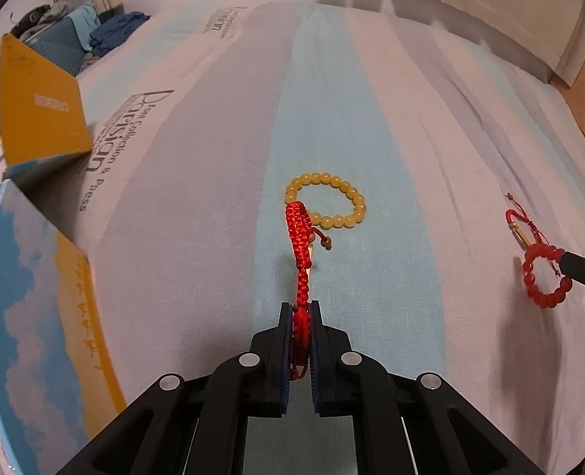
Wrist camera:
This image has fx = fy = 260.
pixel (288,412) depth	0.13 m
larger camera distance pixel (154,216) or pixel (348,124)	pixel (348,124)
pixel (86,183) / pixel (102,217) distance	0.08 m
